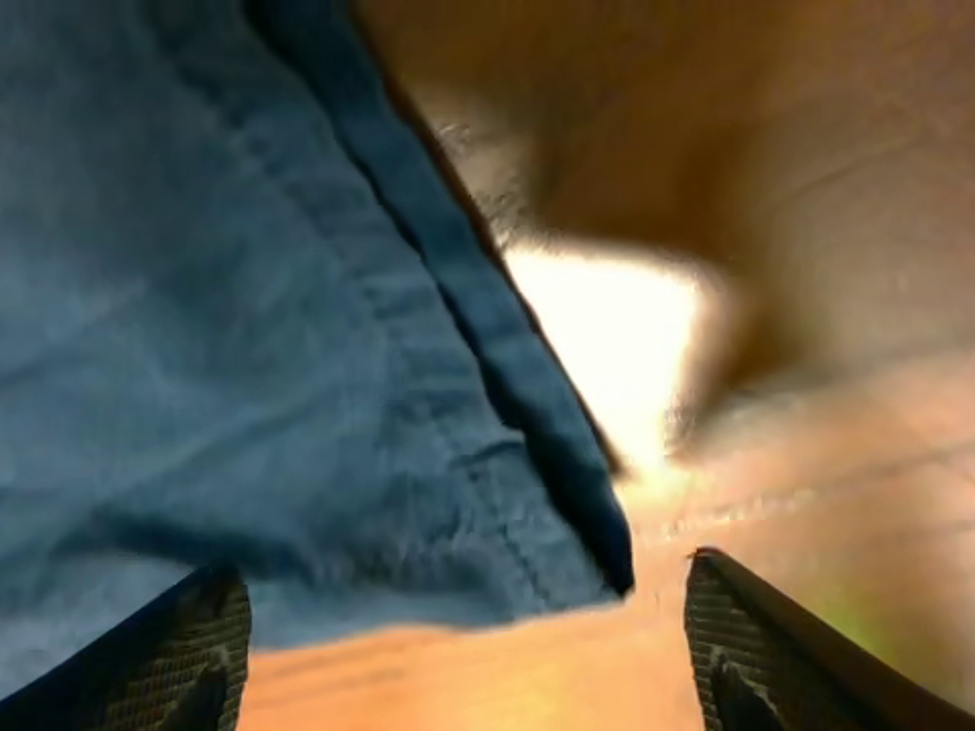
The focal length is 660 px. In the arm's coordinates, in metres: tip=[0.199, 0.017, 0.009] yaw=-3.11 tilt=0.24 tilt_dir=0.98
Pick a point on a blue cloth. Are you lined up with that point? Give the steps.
Blue cloth: at (187, 358)
Where the gripper would land: (479, 502)
Gap right in the image ≈ -0.049 m
Gap up in the image ≈ 0.021 m
Image right, in the arm's axes = (cos(yaw), sin(yaw)) = (cos(-3.11), sin(-3.11)) = (-1.000, -0.032)
Image up, in the arm's axes = (-sin(yaw), cos(yaw)) = (0.032, -1.000)
Move = gap right × image right + gap up × image up = -0.049 × (-1.000, -0.032) + 0.021 × (0.032, -1.000) = (0.050, -0.019) m
Target = tip + move = (0.199, 0.017) + (0.050, -0.019) = (0.249, -0.002) m
Distance to move = √(0.050² + (-0.019)²) = 0.053 m
Lined up (within 0.02 m)? 0.053 ≥ 0.02, so no
